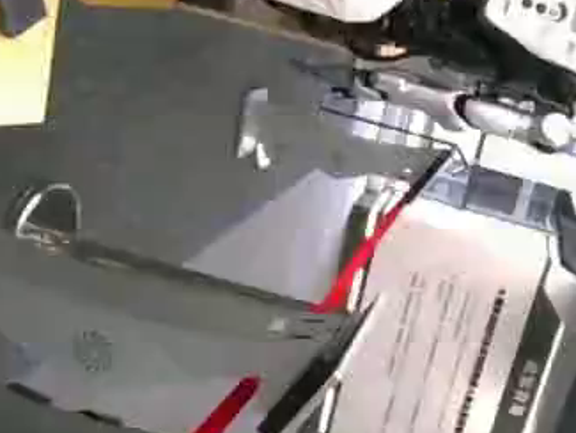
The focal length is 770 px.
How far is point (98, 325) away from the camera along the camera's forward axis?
165.5cm

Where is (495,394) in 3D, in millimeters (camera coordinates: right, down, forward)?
(2209, 1898, 7839)

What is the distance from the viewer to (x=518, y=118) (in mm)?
2149

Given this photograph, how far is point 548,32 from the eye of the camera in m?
2.105

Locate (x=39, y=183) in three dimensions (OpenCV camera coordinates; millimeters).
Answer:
(-696, -86, 2382)

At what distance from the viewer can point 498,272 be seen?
7.973 m

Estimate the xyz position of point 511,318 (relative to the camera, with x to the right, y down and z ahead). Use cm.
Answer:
(238.5, 108.2, 789.3)

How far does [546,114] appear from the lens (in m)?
2.147

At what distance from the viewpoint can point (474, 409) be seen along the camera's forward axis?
7.865 meters

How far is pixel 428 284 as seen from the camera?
8.097 meters

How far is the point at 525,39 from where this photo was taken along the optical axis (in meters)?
2.121

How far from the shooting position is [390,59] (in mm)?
2363
